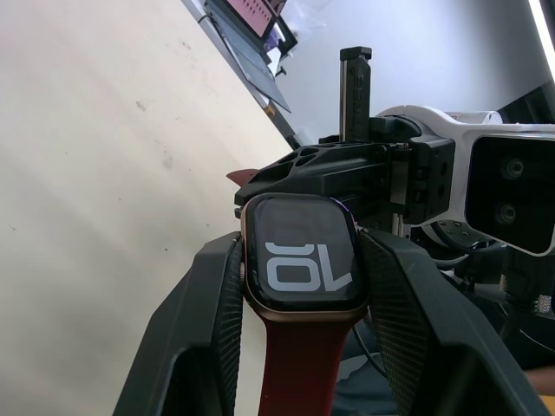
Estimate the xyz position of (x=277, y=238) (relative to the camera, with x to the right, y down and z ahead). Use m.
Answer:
(0.001, 0.008, 0.098)

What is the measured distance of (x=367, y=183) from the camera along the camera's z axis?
138 millimetres

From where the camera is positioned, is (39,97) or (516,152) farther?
(39,97)

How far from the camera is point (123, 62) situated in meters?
0.288

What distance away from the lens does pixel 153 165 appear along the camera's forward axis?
24.6 cm

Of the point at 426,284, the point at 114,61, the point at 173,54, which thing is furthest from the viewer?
the point at 173,54

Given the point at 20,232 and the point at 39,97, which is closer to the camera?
the point at 20,232

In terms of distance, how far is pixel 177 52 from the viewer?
41.9cm

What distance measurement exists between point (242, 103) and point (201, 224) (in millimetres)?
342

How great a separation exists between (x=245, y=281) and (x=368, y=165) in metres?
0.077

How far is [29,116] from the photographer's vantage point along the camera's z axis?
0.571ft

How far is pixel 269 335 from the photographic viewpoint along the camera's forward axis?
0.289ft

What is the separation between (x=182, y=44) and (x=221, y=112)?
11.0cm

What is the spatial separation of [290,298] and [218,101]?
0.413m

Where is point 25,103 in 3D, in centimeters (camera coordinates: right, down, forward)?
(-12.8, -5.6, 17.6)

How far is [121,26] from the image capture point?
323 millimetres

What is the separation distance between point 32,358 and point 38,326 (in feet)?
0.037

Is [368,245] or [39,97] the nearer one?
[368,245]

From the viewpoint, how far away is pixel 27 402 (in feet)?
0.362

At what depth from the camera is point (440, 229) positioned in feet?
0.720

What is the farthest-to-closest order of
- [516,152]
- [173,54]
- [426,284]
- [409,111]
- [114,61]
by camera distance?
1. [173,54]
2. [114,61]
3. [409,111]
4. [516,152]
5. [426,284]

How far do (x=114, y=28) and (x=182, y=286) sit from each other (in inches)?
12.75

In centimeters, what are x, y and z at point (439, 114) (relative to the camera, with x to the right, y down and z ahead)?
(8.0, -4.6, 16.0)
